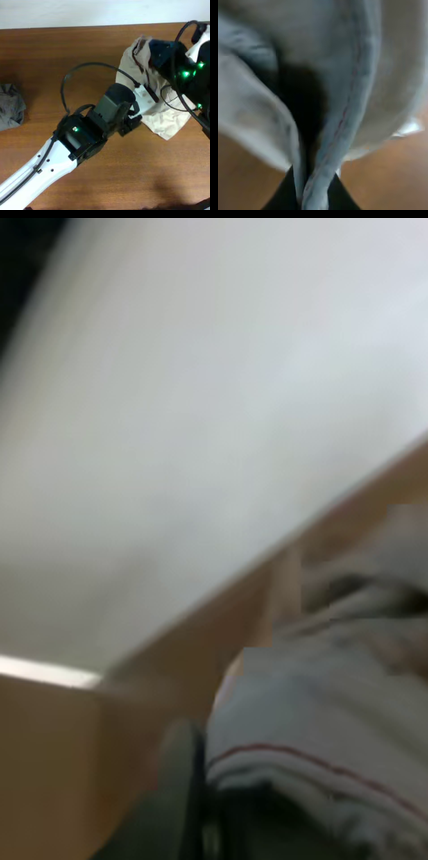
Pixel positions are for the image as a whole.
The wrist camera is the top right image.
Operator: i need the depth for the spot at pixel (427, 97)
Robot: About 34.9cm.
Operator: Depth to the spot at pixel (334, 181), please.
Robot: 7.2cm.
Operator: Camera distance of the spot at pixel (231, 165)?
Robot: It's about 38.1cm away.
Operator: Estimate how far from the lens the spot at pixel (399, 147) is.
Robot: That's 32.7cm.
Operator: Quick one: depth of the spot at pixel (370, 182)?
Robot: Maybe 31.6cm.
